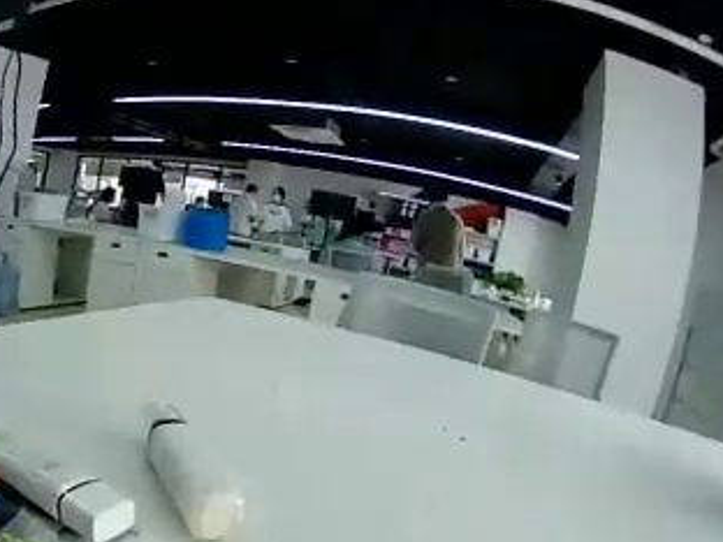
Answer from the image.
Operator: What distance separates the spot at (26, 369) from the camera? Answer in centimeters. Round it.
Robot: around 48 cm
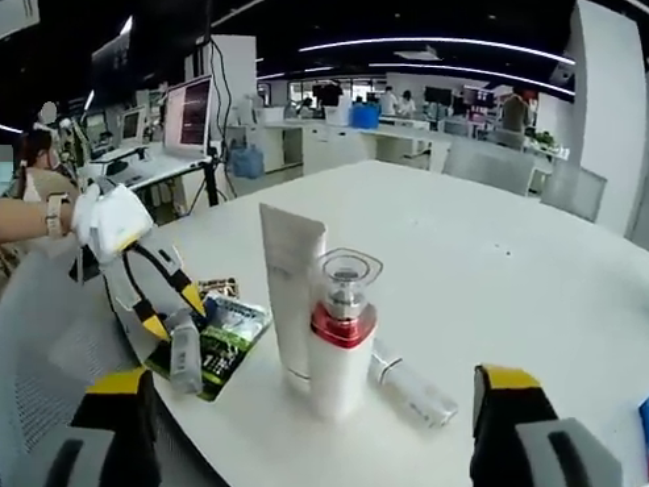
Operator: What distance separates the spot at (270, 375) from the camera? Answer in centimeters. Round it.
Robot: around 27 cm
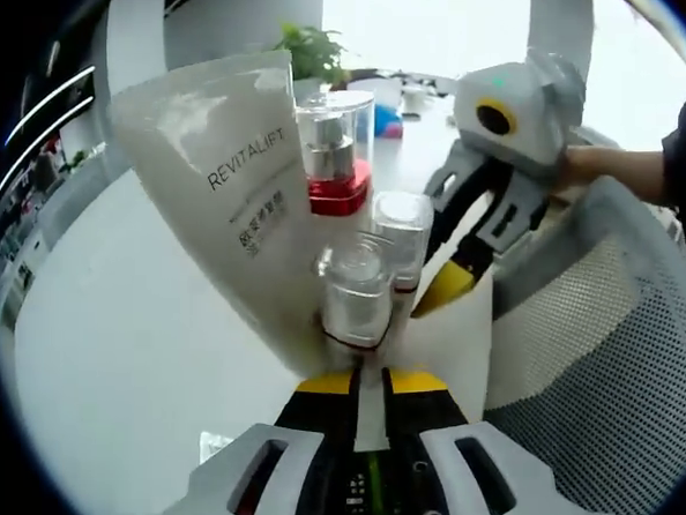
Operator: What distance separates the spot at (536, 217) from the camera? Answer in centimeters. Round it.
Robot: around 12 cm
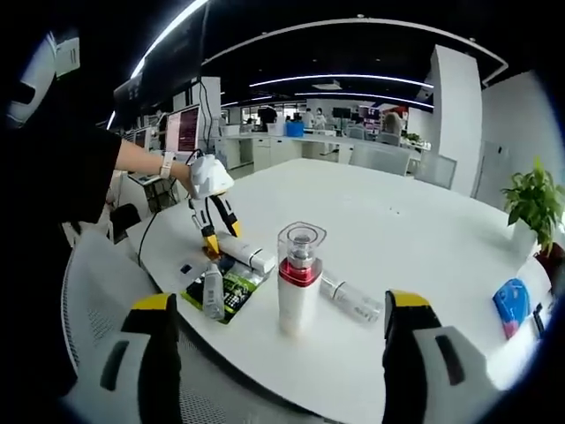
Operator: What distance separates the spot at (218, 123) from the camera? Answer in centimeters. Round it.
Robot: around 367 cm
